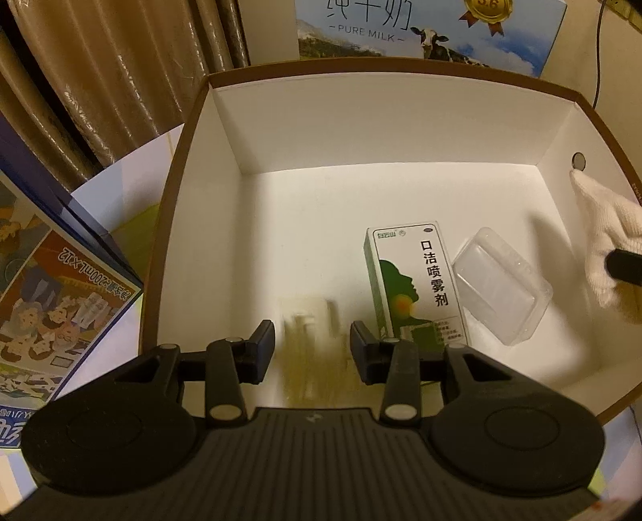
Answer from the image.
Compared to the spot at pixel (x=330, y=120), how much farther from the lens is the spot at pixel (x=140, y=43), in mm? No need to be exact. Digits only. 544
Compared to the spot at pixel (x=226, y=234), how much farther from the lens is the spot at pixel (x=126, y=202), in mm? No need to be exact. Digits only. 59
Compared to the spot at pixel (x=415, y=13), how much farther from the lens is the spot at pixel (x=519, y=198), in mm? No need to be exact. Digits only. 49
I want to know how far the spot at pixel (x=226, y=234) is from the spot at pixel (x=415, y=13). Report lengths in mm. No need to be exact. Digits only. 276
Could you estimate how far the spot at pixel (x=523, y=198) is from the camera, in mm? No need to be exact. Digits only. 257
What's the straight distance from the spot at pixel (x=523, y=198) over to the spot at pixel (x=140, y=43), in mm? No need to be exact. Digits only. 1260
So how far is the spot at pixel (x=330, y=120) from the spot at pixel (x=126, y=202), in mm? No need to be exact. Digits only. 233
